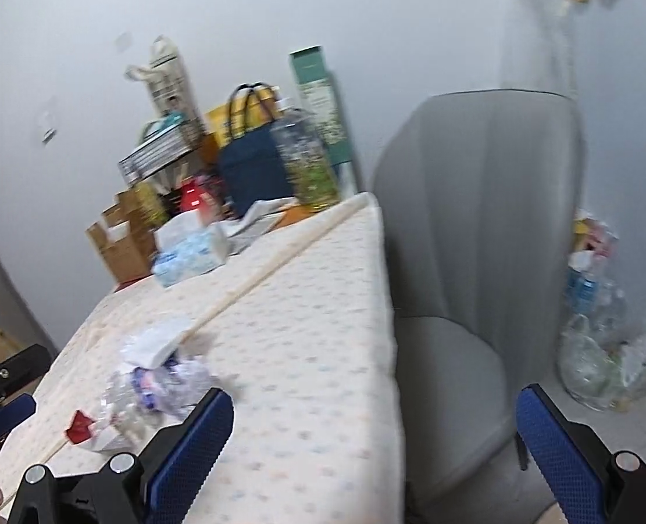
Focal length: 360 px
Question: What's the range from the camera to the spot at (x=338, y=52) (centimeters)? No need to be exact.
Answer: 91 cm

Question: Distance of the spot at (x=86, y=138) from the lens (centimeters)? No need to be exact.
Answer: 105 cm

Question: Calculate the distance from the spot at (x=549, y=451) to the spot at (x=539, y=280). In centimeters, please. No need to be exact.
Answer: 37 cm

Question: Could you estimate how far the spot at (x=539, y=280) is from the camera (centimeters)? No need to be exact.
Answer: 38 cm

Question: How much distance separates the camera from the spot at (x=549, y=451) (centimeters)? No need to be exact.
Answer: 7 cm

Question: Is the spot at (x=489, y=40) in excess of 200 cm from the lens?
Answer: No

